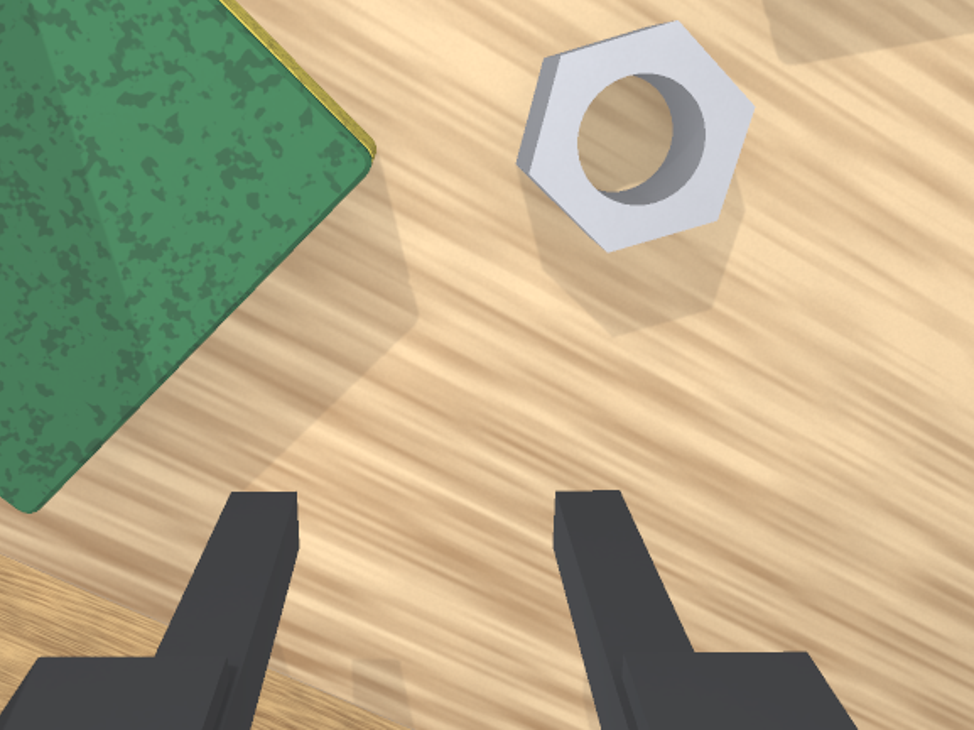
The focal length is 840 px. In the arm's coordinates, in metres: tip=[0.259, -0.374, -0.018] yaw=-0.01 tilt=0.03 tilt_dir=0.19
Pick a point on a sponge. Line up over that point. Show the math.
Sponge: at (97, 196)
Spot straight below the gripper: (420, 390)
Error right in the picture ≈ -0.056 m
Error up in the picture ≈ 0.048 m
Picture right, in the arm's axes = (cos(yaw), sin(yaw)) = (cos(-0.01), sin(-0.01)) = (1.000, -0.010)
Picture up, in the arm's axes = (-sin(yaw), cos(yaw)) = (0.010, 1.000)
Move = error right · picture right + error up · picture up = -0.056 · (1.000, -0.010) + 0.048 · (0.010, 1.000) = (-0.056, 0.049) m
Goal = tip + move = (0.259, -0.374) + (-0.056, 0.049) = (0.203, -0.325) m
Distance to move = √((-0.056)² + 0.049²) = 0.074 m
Lined up already (within 0.02 m)? 0.074 ≥ 0.02, so no
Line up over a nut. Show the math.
Nut: at (691, 151)
Spot straight below the gripper: (420, 390)
Error right in the picture ≈ 0.054 m
Error up in the picture ≈ 0.055 m
Picture right, in the arm's axes = (cos(yaw), sin(yaw)) = (cos(-0.01), sin(-0.01)) = (1.000, -0.010)
Picture up, in the arm's axes = (-sin(yaw), cos(yaw)) = (0.010, 1.000)
Move = error right · picture right + error up · picture up = 0.054 · (1.000, -0.010) + 0.055 · (0.010, 1.000) = (0.055, 0.054) m
Goal = tip + move = (0.259, -0.374) + (0.055, 0.054) = (0.314, -0.320) m
Distance to move = √(0.055² + 0.054²) = 0.077 m
Lined up already (within 0.02 m)? 0.077 ≥ 0.02, so no
